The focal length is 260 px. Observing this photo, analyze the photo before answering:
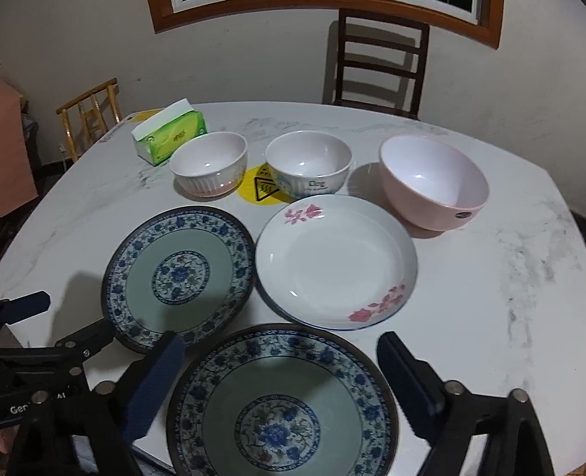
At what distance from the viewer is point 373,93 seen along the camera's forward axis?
3.281 feet

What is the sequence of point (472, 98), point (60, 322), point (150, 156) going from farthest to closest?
1. point (472, 98)
2. point (150, 156)
3. point (60, 322)

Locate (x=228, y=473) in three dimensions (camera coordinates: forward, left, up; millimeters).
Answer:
(149, 52, -197)

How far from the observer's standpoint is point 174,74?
1030 millimetres

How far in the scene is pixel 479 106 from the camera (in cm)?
87.0

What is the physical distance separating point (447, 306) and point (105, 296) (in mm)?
393

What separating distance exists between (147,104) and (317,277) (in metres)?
1.456

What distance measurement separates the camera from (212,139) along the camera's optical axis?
0.379m

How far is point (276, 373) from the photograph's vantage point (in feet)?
0.686

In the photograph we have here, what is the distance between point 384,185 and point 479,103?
3.584ft

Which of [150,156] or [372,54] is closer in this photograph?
[150,156]

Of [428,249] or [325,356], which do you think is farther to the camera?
[428,249]

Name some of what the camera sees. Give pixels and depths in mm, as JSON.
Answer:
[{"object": "deep blue plate", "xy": [279, 424], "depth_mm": 182}, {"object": "white plate", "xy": [335, 261], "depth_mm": 291}, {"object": "table", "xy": [497, 287], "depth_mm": 259}]

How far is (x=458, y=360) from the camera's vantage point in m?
0.211

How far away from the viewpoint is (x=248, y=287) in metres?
0.252

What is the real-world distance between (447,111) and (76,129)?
7.400 ft

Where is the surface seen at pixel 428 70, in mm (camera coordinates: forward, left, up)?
(837, -577, 720)

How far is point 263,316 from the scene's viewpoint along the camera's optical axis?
9.97 inches
